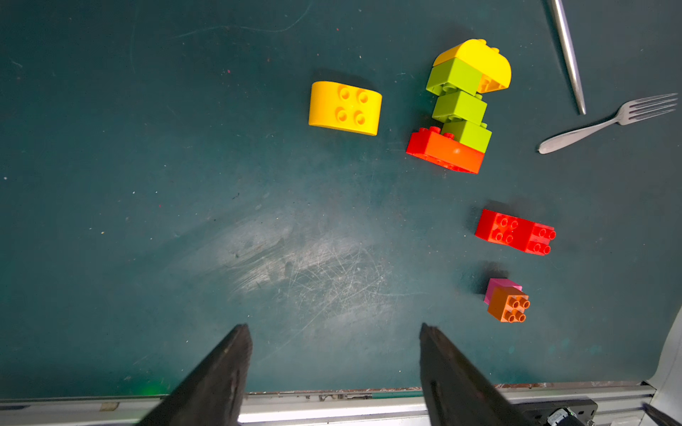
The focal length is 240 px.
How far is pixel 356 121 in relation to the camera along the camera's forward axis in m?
0.197

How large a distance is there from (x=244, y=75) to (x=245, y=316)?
0.200 metres

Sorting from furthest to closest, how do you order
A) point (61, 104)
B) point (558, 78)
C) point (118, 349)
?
point (558, 78) → point (118, 349) → point (61, 104)

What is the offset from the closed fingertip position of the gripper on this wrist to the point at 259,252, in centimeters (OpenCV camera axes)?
(-7.1, -1.0, 12.5)

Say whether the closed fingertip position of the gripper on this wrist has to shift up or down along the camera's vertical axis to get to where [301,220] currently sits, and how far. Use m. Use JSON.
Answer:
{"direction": "up", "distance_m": 0.037}

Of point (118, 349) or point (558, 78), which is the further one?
point (558, 78)

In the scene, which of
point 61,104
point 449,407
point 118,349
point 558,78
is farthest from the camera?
point 558,78

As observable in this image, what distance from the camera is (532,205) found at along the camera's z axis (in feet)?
0.987

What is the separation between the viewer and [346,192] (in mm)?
231

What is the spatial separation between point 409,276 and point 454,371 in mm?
203

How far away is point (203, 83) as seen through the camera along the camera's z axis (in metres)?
0.182

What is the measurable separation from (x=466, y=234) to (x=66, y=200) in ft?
1.207

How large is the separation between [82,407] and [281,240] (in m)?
0.217

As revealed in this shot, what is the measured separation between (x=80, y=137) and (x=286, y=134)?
144 millimetres

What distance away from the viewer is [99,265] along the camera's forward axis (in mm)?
188

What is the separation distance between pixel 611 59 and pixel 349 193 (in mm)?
361

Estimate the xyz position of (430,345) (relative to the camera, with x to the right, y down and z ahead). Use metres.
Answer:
(0.036, 0.051, 0.092)

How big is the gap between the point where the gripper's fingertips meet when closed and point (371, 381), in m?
0.247

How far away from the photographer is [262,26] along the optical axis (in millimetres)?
185

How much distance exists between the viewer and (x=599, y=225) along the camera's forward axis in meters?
0.344

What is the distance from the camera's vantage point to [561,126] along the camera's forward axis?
0.947 feet

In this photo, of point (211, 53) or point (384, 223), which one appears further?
point (384, 223)

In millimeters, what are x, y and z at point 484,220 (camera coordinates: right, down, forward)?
(171, 16, 278)

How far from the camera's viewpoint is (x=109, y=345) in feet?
0.662

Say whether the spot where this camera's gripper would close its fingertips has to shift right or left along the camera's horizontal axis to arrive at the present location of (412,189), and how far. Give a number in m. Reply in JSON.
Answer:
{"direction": "right", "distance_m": 0.079}

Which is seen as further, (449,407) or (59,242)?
(59,242)

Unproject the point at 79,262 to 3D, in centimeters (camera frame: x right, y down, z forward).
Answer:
(-19.9, 4.2, 18.4)
